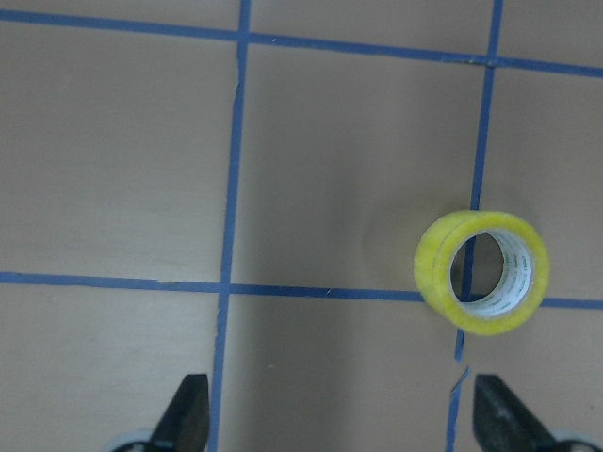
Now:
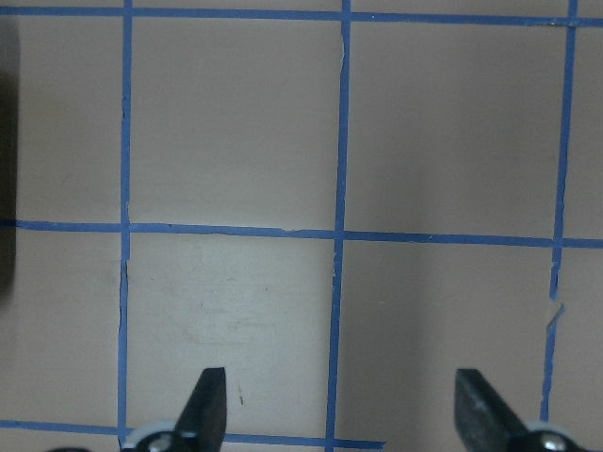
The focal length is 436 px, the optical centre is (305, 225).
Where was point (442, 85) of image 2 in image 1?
[346, 122]
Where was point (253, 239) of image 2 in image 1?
[121, 293]
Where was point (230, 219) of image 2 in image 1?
[92, 269]
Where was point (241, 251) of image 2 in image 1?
[106, 307]
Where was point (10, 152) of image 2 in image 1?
out of view
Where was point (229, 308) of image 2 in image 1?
[90, 374]
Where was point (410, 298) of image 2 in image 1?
[304, 360]
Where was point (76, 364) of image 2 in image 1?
out of view
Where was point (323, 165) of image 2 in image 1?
[207, 208]
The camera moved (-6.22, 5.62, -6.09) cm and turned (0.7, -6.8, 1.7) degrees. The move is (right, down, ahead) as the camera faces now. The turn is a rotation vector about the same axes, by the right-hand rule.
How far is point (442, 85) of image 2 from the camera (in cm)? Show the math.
In image 1: (346, 122)
Lens distortion: small
Corrected for the turn = (346, 122) rotated by (-0.7, 6.8, -1.7) degrees = (396, 124)
Disparity in x = 396 - 442 = -46 px
Pixels from centre = 396 - 305 = 91 px
Depth = (focal length * move right - pixels from centre * move ahead) / disparity = (436 * (-6.22) - 91 * (-6.09)) / (-46) = (-2711.92 - (-554.19)) / (-46) = -2157.73 / (-46) = 46.9 cm
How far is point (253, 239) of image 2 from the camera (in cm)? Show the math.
In image 1: (121, 293)
Lens distortion: small
Corrected for the turn = (121, 293) rotated by (-0.7, 6.8, -1.7) degrees = (181, 300)
Disparity in x = 181 - 253 = -72 px
Pixels from centre = 181 - 305 = -124 px
Depth = (focal length * move right - pixels from centre * move ahead) / disparity = (436 * (-6.22) - (-124) * (-6.09)) / (-72) = (-2711.92 - 755.16) / (-72) = -3467.08 / (-72) = 48.2 cm
